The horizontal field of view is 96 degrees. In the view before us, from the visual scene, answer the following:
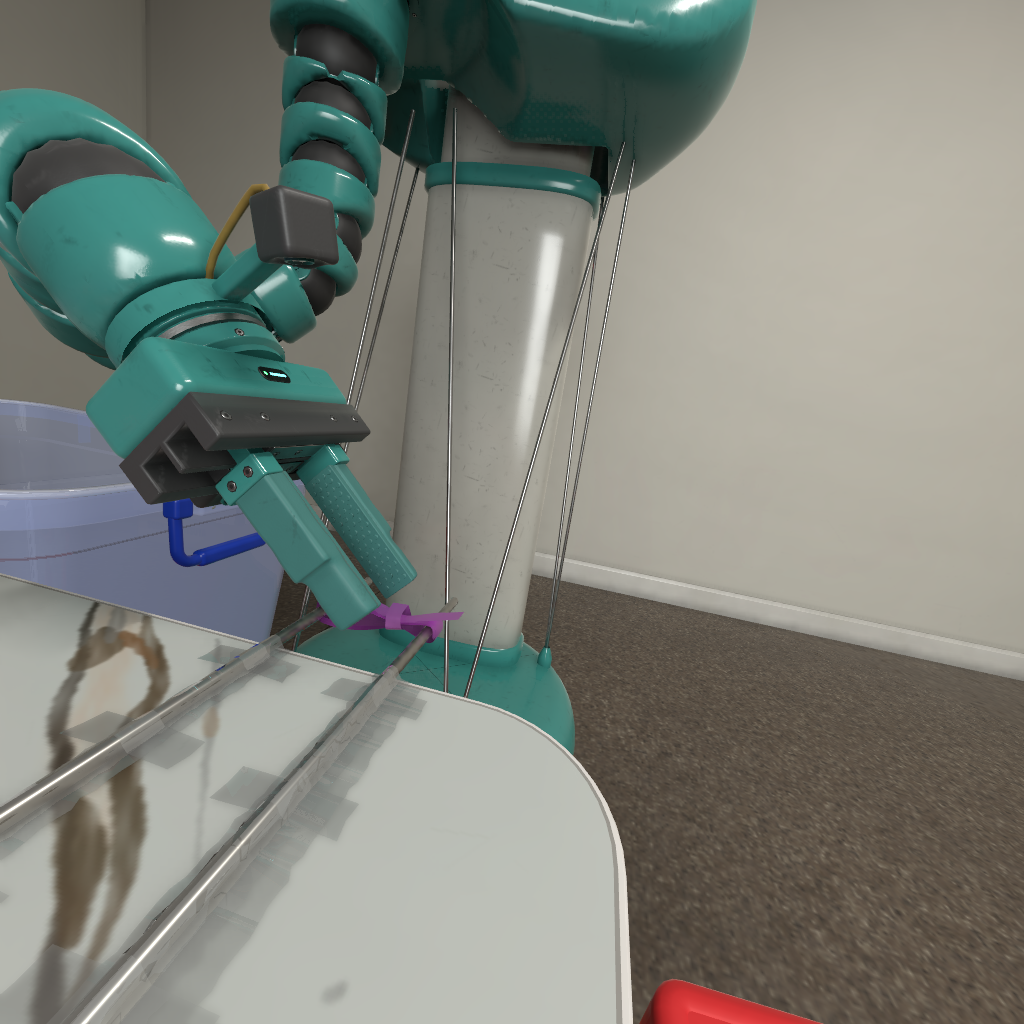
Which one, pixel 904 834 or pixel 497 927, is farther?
pixel 904 834

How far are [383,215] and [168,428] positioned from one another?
2.096 meters

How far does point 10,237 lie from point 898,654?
2394mm

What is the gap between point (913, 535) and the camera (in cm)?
169.7

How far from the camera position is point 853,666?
159.0cm

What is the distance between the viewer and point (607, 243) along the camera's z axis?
5.661 feet

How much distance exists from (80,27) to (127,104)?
0.227 m

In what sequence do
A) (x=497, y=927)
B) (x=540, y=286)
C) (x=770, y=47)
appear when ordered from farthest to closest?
(x=770, y=47), (x=540, y=286), (x=497, y=927)

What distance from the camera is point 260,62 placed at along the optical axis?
1.857 m

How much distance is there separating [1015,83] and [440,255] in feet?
6.607

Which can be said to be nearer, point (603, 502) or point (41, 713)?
point (41, 713)

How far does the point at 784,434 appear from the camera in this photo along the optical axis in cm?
172.2

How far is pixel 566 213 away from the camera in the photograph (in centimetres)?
70.5

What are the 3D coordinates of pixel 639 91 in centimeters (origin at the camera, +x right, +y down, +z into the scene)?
(15.2, -50.1, 55.1)

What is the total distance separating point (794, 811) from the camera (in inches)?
35.27

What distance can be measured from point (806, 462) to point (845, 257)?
0.705 metres

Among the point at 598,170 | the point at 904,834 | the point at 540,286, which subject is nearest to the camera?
the point at 540,286

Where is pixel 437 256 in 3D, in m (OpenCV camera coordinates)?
(-0.121, -0.415, 0.751)

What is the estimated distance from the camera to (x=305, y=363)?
2047mm

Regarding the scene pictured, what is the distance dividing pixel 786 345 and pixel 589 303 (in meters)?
1.209

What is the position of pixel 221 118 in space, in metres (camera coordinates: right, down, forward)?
(-1.212, -1.641, 1.928)

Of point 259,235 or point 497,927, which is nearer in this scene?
point 497,927

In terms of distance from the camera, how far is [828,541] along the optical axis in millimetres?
1757
